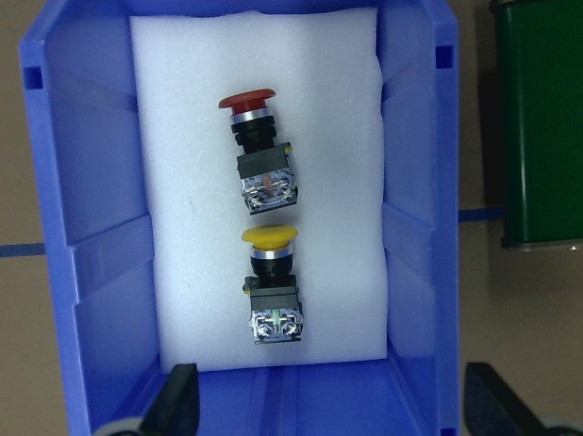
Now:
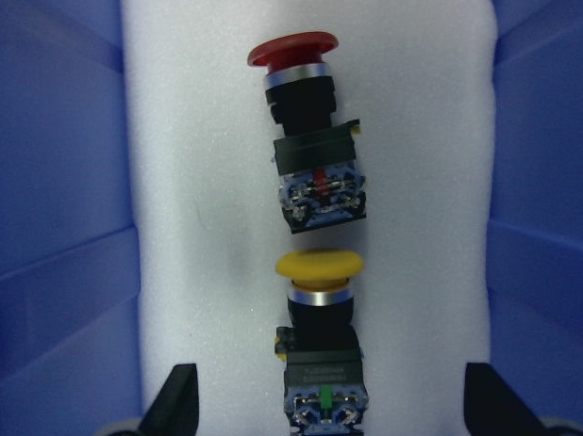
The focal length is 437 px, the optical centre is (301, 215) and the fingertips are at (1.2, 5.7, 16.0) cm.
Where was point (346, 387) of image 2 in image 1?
[288, 310]
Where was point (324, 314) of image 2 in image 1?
[273, 265]
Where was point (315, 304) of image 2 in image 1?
[267, 258]
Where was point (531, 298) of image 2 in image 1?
[401, 253]
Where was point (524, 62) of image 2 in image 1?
[397, 100]
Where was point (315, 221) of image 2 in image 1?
[265, 207]
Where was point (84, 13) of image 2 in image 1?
[111, 80]
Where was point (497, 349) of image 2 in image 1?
[390, 288]
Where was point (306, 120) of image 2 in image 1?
[257, 142]
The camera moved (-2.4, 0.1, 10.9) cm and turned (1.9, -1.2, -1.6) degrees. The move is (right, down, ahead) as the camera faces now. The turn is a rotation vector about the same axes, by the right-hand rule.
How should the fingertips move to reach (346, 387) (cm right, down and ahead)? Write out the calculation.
Same point in image 1: (288, 310)
Lens distortion: small
Without the rotation = (288, 310) rotated by (-1.9, 1.2, 1.6) degrees = (294, 325)
Parallax in y = 325 - 387 = -62 px
Pixels from centre = 325 - 215 = 110 px
Depth = (focal length × move down - pixels from centre × move ahead) / parallax = (437 × 0.1 - 110 × 10.9) / (-62) = (43.7 - 1199) / (-62) = -1155.3 / (-62) = 18.6 cm
Right of the camera = (x - centre x) × depth / focal length = (346 - 301) × 18.6 / 437 = 1.9 cm
Down from the camera = (y - centre y) × depth / focal length = (387 - 215) × 18.6 / 437 = 7.3 cm
From the fingertips = (right, down, depth) - fingertips = (1.9, 7.3, 18.6) - (1.2, 5.7, 16.0) = (0.7, 1.6, 2.6) cm
If I closed now, would that point be between the fingertips? no
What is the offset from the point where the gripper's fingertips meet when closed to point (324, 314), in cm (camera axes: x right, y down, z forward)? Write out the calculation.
Same point in image 1: (273, 265)
Lens distortion: small
Without the rotation = (273, 265) rotated by (-1.9, 1.2, 1.6) degrees = (280, 279)
Parallax in x = 280 - 324 = -44 px
Pixels from centre = 280 - 301 = -21 px
Depth = (focal length × move right - pixels from centre × move ahead) / parallax = (437 × (-2.4) - (-21) × 10.9) / (-44) = (-1048.8 - (-228.9)) / (-44) = -819.9 / (-44) = 18.6 cm
Right of the camera = (x - centre x) × depth / focal length = (324 - 301) × 18.6 / 437 = 1.0 cm
Down from the camera = (y - centre y) × depth / focal length = (314 - 215) × 18.6 / 437 = 4.2 cm
From the fingertips = (right, down, depth) - fingertips = (1.0, 4.2, 18.6) - (1.2, 5.7, 16.0) = (-0.2, -1.5, 2.6) cm
If I closed now, would that point be between the fingertips? no
